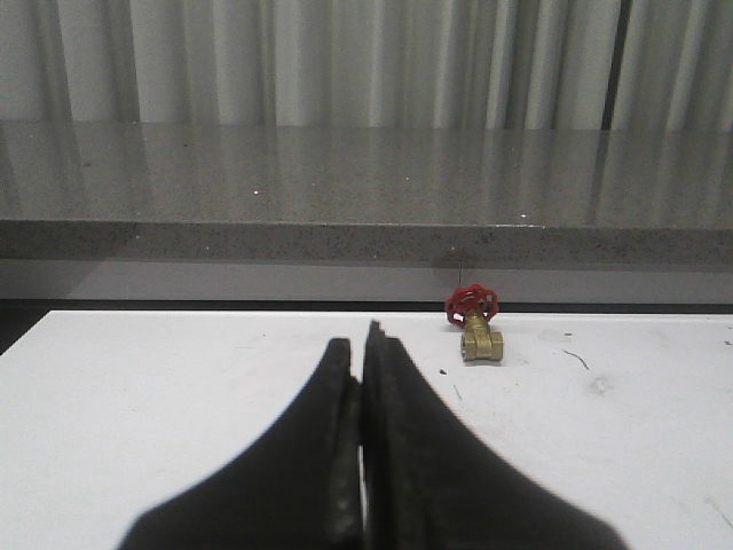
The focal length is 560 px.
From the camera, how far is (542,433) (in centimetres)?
40.8

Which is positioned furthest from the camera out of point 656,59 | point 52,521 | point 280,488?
point 656,59

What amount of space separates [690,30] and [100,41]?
3.686ft

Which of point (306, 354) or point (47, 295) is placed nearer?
point (306, 354)

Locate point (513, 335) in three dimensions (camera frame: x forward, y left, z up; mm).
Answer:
(541, -141, -82)

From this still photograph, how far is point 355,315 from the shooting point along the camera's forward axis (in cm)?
57.3

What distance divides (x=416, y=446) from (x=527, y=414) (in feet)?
1.256

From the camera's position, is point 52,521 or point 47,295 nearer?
point 52,521

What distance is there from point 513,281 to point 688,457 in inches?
9.26

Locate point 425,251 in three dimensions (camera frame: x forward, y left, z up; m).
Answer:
(0.566, -0.059, -0.002)

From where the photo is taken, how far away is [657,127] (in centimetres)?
118.7

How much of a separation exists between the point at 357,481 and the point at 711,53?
133.6cm

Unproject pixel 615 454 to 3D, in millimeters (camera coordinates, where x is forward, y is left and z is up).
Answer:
(388, -170, -140)

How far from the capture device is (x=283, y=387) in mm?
454

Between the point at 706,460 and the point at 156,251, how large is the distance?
0.496 m

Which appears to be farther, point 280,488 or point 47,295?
point 47,295

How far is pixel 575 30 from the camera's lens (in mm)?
1093

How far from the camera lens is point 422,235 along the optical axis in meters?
0.557

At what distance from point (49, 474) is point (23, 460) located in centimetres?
2.8

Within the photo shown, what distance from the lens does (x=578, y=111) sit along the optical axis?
114.9 centimetres

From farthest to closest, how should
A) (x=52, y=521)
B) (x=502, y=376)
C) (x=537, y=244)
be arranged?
1. (x=537, y=244)
2. (x=502, y=376)
3. (x=52, y=521)

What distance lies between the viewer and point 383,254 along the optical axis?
56.7 centimetres

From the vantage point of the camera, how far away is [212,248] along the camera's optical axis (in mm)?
562
